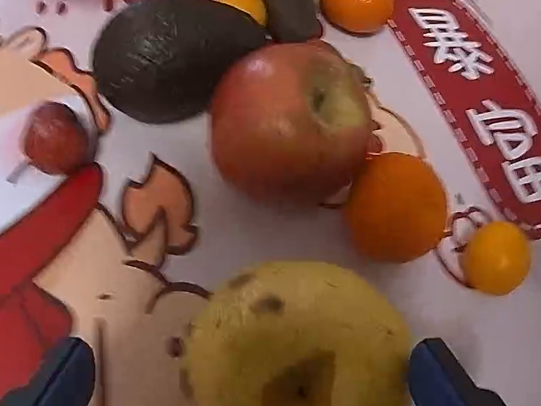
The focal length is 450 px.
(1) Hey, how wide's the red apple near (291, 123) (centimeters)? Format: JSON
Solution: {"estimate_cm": 6.1}
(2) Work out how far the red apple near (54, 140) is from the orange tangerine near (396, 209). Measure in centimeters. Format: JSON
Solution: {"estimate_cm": 13.9}
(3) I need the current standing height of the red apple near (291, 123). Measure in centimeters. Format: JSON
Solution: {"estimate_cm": 5.8}
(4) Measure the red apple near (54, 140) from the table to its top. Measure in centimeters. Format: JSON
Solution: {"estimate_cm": 2.7}
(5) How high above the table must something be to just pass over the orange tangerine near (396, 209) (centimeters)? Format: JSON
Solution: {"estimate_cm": 3.8}
